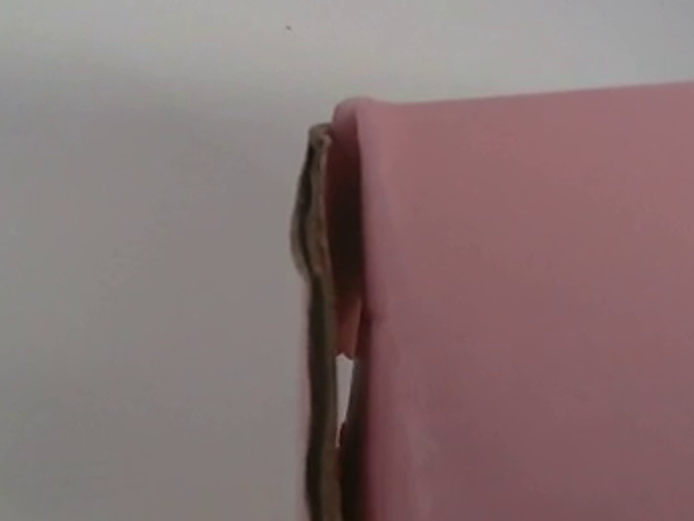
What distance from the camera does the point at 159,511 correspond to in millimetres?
205

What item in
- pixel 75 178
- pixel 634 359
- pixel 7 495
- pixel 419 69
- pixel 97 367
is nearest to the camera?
pixel 634 359

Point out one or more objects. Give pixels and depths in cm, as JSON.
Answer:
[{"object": "paper box", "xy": [640, 385], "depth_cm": 6.3}]

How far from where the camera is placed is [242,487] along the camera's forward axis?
0.718ft

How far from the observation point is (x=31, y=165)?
0.791 ft

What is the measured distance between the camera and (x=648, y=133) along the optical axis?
82 mm

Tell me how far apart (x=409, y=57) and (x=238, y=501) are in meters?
0.22

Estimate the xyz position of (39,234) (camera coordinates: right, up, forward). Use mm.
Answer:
(-91, 8, 230)

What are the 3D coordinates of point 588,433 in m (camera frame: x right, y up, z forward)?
(0.018, -0.013, 0.060)

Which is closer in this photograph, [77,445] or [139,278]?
[77,445]

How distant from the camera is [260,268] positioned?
10.29 inches

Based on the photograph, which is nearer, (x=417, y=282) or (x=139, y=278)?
(x=417, y=282)

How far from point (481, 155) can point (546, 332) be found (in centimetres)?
2.2

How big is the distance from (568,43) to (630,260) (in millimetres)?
391

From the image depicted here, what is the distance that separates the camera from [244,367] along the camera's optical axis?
239 millimetres

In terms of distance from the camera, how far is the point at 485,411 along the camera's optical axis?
0.203 feet

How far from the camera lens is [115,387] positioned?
217mm
